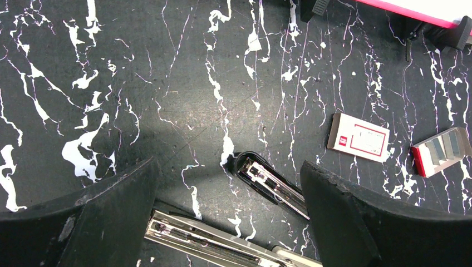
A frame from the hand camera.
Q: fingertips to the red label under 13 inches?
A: yep
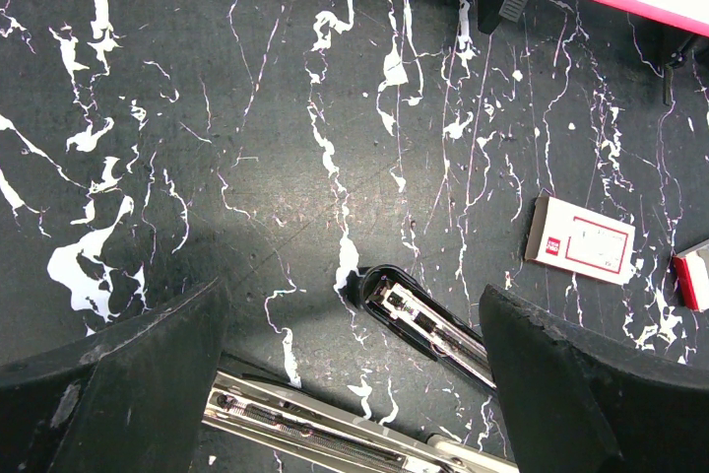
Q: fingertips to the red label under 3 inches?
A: nope
